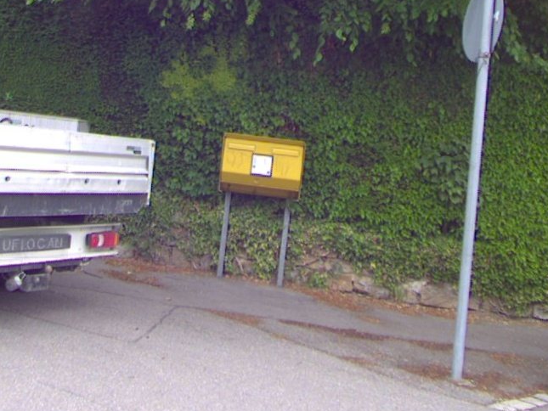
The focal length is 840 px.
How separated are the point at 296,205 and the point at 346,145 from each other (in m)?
0.82

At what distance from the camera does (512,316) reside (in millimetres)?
9525

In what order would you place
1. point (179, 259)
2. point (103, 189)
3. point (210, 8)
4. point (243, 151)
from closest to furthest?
point (103, 189) < point (210, 8) < point (243, 151) < point (179, 259)

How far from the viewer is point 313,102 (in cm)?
896

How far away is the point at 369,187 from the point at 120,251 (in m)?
3.41

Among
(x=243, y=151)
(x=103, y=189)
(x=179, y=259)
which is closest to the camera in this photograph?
(x=103, y=189)

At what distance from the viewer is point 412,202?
30.0 ft

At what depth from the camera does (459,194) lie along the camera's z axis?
9.11 metres

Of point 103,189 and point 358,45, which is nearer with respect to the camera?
point 103,189

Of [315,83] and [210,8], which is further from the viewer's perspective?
[315,83]

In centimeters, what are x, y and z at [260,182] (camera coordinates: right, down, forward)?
(-16, -23, 873)

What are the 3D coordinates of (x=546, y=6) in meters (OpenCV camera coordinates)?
(2.57, -1.84, 8.19)

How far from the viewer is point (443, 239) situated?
9.35 meters

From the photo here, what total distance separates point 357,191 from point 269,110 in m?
1.24

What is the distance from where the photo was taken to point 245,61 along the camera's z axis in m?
8.90

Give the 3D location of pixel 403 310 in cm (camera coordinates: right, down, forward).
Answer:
(132, 103, 907)

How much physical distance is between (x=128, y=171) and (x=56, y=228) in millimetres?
698

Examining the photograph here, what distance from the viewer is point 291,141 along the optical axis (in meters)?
8.61

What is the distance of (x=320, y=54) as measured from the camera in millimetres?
9046

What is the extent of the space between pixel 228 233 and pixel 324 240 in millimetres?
1025

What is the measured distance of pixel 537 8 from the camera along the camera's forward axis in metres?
9.06

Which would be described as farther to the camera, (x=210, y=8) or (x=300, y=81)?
(x=300, y=81)

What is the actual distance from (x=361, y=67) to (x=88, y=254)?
4008mm
